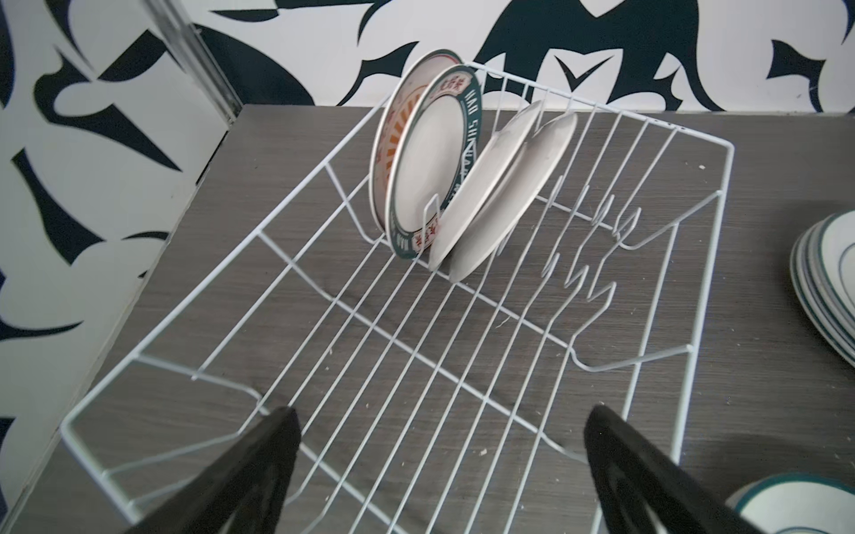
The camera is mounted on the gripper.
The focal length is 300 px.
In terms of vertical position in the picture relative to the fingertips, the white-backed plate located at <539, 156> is further up.
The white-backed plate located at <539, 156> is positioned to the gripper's right.
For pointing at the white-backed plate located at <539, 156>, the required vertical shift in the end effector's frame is up.
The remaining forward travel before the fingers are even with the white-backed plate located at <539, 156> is 16.3 cm.
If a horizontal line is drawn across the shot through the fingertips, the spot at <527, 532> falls below it.
